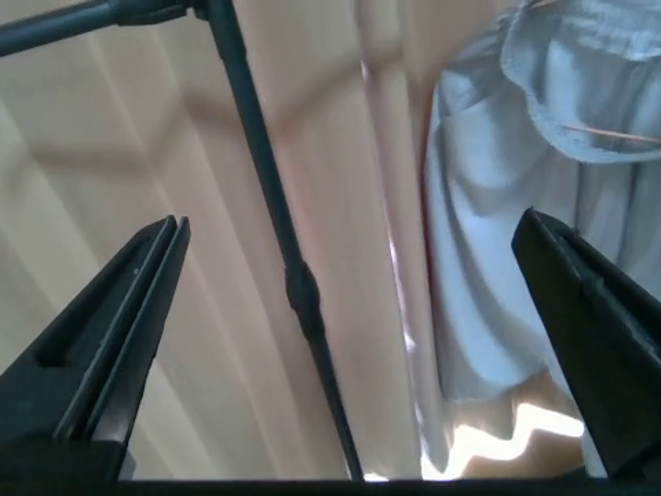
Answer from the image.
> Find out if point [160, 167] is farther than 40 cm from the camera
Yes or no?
Yes.
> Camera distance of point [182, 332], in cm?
It's 67.0 cm away.
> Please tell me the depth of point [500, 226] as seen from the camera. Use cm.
The camera is 59.8 cm from point [500, 226].
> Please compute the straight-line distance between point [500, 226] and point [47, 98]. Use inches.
Around 21.8 in.
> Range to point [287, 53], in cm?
I'd say 53.0 cm.
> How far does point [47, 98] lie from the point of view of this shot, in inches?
Maybe 17.9 in.
